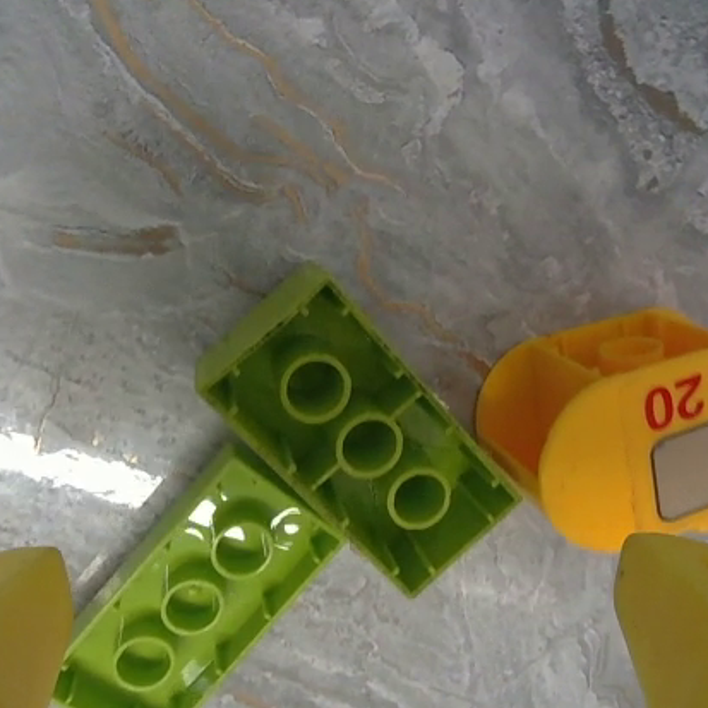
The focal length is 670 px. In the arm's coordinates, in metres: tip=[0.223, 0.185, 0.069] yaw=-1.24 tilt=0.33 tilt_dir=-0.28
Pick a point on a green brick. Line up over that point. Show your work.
Green brick: at (304, 378)
Spot straight below the gripper: (306, 475)
Error right in the image ≈ 0.001 m
Error up in the image ≈ 0.018 m
Image right, in the arm's axes = (cos(yaw), sin(yaw)) = (cos(-1.24), sin(-1.24)) = (0.325, -0.946)
Image up, in the arm's axes = (-sin(yaw), cos(yaw)) = (0.946, 0.325)
Move = error right × image right + error up × image up = 0.001 × (0.325, -0.946) + 0.018 × (0.946, 0.325) = (0.017, 0.005) m
Goal = tip + move = (0.223, 0.185) + (0.017, 0.005) = (0.240, 0.190) m
Distance to move = √(0.017² + 0.005²) = 0.018 m
Lined up already (within 0.02 m)? 0.018 < 0.02, so yes
